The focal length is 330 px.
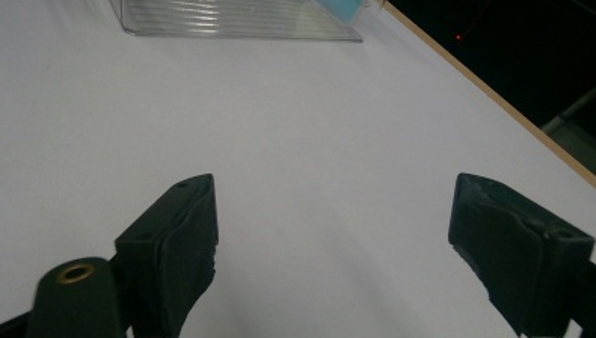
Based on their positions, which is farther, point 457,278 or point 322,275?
point 457,278

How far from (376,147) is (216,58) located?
5.57 inches

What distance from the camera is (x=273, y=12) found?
1.113ft

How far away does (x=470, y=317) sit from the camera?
180mm

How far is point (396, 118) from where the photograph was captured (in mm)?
291

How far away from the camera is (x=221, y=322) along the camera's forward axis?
0.136 metres

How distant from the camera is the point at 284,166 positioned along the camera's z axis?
20.6 cm

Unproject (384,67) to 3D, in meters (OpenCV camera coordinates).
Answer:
(0.093, -0.110, 0.352)

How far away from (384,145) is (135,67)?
0.608ft

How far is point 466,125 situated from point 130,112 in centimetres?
30.5

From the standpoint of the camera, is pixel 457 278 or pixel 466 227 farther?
pixel 457 278

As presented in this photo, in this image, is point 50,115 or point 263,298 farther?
point 50,115

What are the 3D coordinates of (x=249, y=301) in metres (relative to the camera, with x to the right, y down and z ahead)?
(-0.021, 0.059, 0.146)

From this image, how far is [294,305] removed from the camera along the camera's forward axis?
0.496 ft

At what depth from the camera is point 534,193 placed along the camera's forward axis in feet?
0.959

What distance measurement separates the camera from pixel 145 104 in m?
0.199

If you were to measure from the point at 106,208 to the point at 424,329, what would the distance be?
0.166 metres

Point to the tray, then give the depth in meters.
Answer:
[228, 14], 0.304 meters
